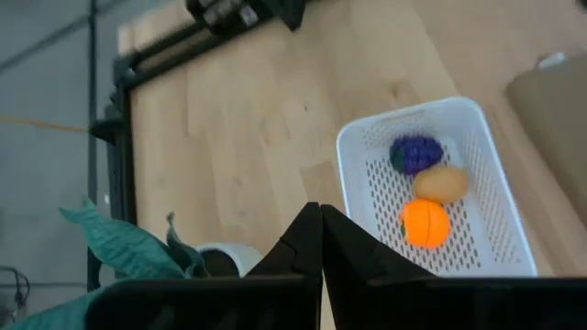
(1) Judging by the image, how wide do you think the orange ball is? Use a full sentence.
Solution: To grasp the orange ball, the gripper must open about 0.050 m.
